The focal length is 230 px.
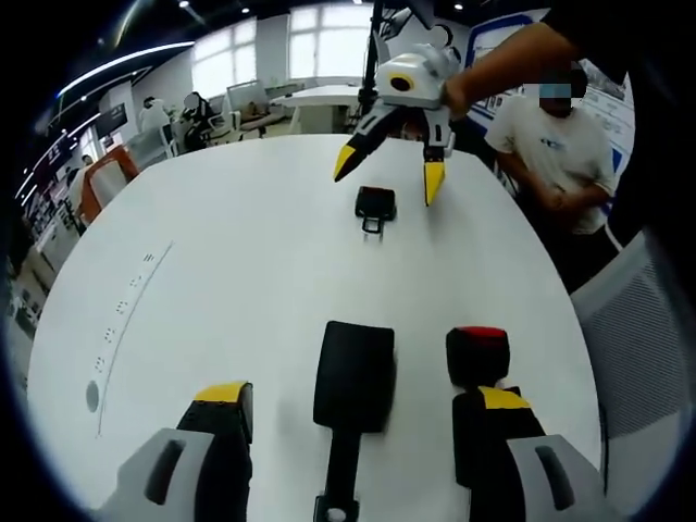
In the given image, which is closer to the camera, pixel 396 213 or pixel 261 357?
pixel 261 357

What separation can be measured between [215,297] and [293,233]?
117 millimetres

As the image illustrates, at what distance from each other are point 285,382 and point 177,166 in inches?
26.21

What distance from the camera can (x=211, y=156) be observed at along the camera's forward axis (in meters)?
0.462

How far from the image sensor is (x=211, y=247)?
24.4 cm

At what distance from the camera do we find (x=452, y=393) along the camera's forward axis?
15.9 centimetres

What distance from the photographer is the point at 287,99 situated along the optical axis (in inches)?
51.16

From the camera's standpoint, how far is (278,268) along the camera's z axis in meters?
0.229

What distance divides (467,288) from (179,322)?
0.300 m

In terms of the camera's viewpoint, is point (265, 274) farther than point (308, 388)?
Yes

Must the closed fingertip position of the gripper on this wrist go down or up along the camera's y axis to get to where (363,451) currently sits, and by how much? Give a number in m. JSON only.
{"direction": "down", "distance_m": 0.060}

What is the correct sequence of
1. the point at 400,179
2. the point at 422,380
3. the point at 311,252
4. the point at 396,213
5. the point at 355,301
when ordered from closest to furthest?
the point at 422,380 → the point at 355,301 → the point at 311,252 → the point at 396,213 → the point at 400,179

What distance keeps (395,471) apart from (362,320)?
0.128 m

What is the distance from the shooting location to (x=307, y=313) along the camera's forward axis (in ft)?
0.650

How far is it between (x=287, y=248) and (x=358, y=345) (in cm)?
14.7

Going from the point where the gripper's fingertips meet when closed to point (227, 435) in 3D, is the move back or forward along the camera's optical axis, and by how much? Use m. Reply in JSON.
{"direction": "back", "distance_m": 0.055}

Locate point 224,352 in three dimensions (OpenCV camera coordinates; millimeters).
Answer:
(-114, 60, 166)

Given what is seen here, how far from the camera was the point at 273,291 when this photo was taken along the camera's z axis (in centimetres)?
21.0

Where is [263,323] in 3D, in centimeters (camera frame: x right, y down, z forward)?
(-8.3, 3.7, 18.8)

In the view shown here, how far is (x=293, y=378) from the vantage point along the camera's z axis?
0.527 feet

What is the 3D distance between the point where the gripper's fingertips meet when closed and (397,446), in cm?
6.6

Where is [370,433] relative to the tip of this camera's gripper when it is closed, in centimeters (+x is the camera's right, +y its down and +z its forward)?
(0.5, 4.9, 2.3)

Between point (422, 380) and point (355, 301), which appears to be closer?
point (422, 380)

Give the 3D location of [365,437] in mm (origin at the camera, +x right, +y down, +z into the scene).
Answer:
(5, 110, 137)

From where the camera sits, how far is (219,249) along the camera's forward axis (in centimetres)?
24.1

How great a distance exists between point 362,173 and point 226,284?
294 millimetres

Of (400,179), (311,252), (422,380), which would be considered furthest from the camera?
(400,179)
